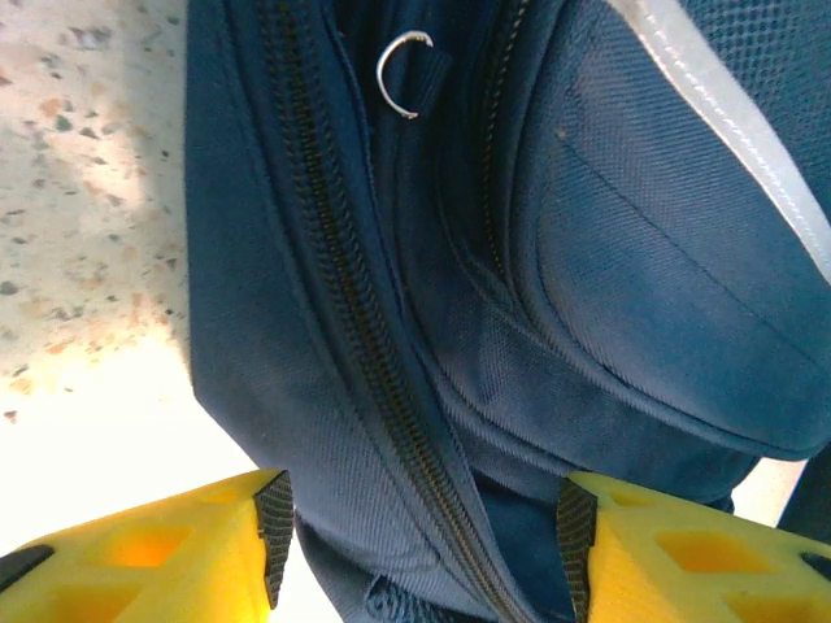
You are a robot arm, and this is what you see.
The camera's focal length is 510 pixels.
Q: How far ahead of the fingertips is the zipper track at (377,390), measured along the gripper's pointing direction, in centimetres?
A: 1.3cm
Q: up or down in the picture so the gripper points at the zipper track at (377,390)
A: up
